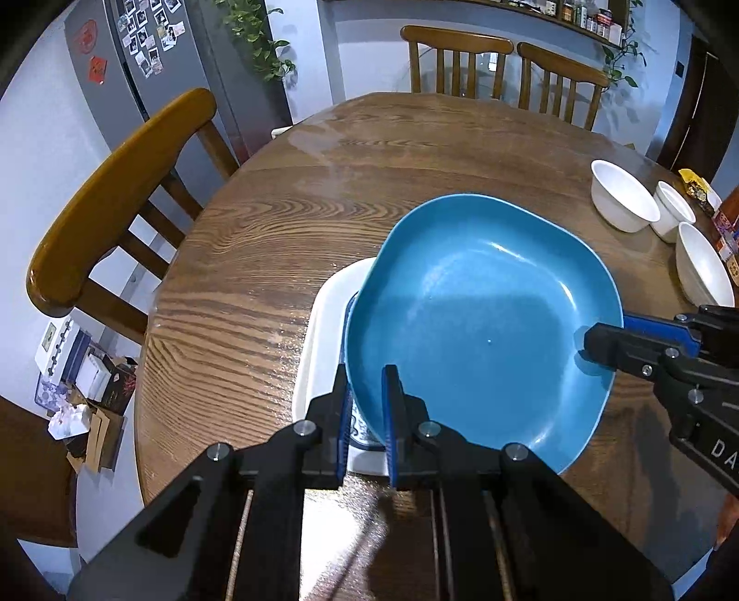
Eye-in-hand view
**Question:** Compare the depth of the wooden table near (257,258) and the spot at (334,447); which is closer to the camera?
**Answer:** the spot at (334,447)

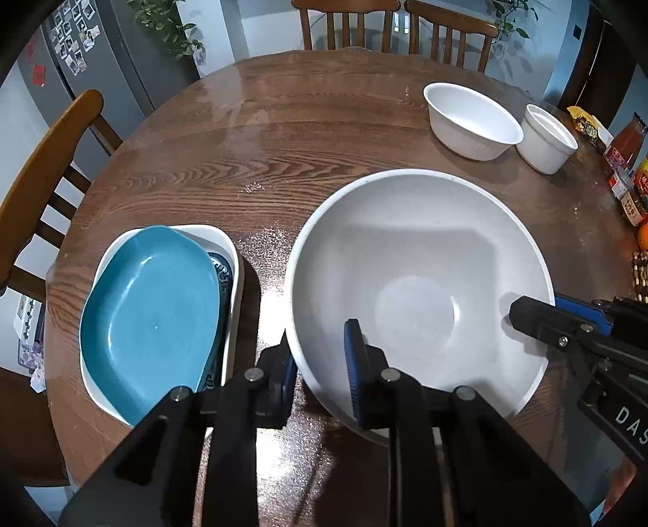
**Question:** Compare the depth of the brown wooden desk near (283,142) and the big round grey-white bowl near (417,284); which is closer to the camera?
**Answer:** the big round grey-white bowl

